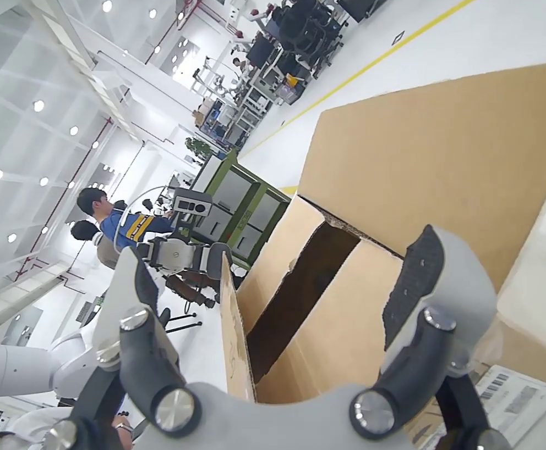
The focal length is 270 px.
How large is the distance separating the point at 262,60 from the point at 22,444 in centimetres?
508.1

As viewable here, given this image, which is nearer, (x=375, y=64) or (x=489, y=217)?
(x=489, y=217)

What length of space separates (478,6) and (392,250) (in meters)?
2.31

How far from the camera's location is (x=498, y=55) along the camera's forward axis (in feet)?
3.94

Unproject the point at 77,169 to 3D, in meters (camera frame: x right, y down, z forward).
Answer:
(-4.545, -1.281, 6.159)

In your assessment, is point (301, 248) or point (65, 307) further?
point (65, 307)

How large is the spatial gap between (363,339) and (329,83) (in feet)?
12.87

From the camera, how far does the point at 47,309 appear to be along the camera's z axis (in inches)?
223.11

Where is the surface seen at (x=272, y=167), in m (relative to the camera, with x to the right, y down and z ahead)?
(-0.027, -0.797, 3.725)

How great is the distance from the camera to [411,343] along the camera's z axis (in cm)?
6.9

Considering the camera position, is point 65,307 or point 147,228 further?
point 65,307

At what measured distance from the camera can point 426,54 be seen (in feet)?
5.92

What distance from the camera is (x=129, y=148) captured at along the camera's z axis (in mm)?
6335

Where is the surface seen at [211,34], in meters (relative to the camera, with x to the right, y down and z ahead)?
(-1.488, -4.527, 6.254)

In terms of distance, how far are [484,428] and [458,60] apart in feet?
6.70

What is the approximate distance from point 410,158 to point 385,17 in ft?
12.41

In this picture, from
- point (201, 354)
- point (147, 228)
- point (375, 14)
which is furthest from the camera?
point (375, 14)

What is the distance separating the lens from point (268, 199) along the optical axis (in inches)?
83.30

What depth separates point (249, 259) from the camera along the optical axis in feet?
7.07

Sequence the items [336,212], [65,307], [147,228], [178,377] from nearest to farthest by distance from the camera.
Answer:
[178,377]
[336,212]
[147,228]
[65,307]

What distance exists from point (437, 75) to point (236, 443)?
2104 mm

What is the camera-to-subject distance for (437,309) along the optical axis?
0.230 feet

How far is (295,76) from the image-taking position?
442.5 centimetres
